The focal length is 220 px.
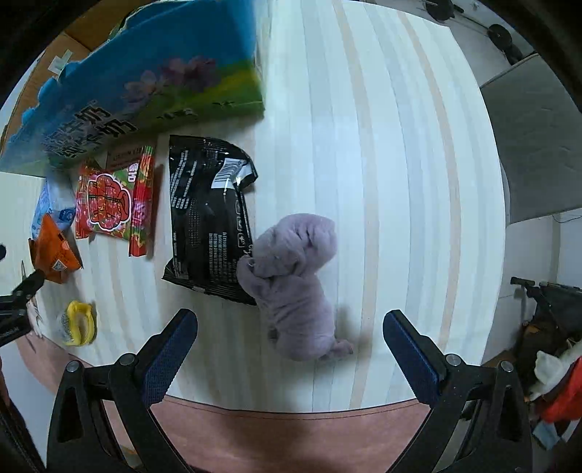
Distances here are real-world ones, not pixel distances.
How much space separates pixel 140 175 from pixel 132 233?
0.143 ft

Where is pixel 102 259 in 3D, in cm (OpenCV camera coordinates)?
(-18.4, 1.3, 16.5)

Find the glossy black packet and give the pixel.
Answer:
[209, 218]

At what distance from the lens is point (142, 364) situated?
0.055 meters

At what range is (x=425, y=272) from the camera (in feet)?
0.524

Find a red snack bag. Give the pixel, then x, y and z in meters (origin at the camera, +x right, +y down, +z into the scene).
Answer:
(113, 204), at (-0.145, -0.034, 0.140)

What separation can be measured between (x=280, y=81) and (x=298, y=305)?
0.171 meters

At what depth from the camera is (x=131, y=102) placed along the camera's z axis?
3.71 inches

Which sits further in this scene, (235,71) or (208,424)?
(208,424)

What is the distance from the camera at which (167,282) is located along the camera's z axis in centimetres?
16.4

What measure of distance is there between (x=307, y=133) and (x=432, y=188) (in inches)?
4.35

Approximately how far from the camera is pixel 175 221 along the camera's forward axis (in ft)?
0.452

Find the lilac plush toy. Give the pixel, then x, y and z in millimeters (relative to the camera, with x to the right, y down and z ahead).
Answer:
(298, 287), at (5, 23, 122)

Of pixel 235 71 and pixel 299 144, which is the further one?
pixel 299 144

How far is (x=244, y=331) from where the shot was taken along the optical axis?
166mm

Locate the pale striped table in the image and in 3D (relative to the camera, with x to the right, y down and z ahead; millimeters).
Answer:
[400, 182], at (85, -49, 155)

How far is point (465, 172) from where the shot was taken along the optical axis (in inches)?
5.98

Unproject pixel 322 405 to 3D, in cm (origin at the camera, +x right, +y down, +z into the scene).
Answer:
(3.0, 14.9, 17.2)

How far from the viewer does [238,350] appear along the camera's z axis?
16.8cm

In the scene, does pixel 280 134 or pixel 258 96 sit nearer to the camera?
pixel 258 96

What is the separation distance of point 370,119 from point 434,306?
0.165m
